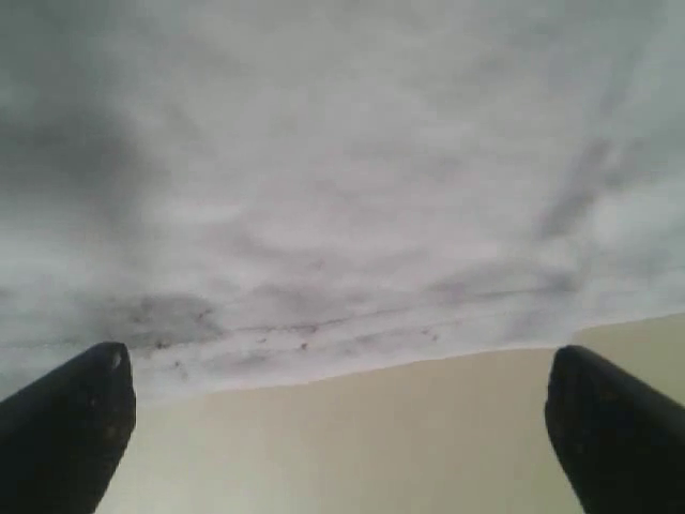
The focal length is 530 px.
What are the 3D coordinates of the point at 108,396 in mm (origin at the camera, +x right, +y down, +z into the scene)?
(-47, 32, 107)

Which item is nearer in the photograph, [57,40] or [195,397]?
[57,40]

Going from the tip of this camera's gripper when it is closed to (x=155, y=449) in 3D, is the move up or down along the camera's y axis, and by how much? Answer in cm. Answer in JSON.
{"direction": "down", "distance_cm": 3.4}

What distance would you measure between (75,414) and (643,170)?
0.17 m

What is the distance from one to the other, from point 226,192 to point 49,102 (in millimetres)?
44

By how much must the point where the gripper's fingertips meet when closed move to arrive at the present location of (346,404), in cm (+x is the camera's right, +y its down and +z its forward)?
(0.2, 2.5, 5.9)

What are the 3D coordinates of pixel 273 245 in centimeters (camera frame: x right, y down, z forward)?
(-1.9, 0.3, 14.9)

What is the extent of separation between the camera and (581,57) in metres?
0.15

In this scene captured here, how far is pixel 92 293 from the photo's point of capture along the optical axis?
0.14m

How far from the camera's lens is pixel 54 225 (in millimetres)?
131

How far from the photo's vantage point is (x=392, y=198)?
6.01 inches

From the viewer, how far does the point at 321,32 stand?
0.13 metres

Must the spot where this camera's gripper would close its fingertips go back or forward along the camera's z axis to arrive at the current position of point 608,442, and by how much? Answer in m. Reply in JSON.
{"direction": "back", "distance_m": 0.023}

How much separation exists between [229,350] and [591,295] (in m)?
0.13

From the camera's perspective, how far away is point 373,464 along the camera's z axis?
193 mm

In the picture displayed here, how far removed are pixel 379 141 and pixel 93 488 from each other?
0.339 feet

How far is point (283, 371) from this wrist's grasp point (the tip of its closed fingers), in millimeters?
51

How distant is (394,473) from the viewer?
7.80 inches

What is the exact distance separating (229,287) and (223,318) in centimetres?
1.0

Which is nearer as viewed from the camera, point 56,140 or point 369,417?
point 56,140

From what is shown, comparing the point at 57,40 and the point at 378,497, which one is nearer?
the point at 57,40

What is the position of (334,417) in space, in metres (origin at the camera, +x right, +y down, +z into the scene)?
(-0.002, 0.062, 0.180)

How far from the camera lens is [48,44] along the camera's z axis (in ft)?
0.38

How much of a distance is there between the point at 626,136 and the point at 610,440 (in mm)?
103

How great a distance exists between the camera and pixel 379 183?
0.15 meters
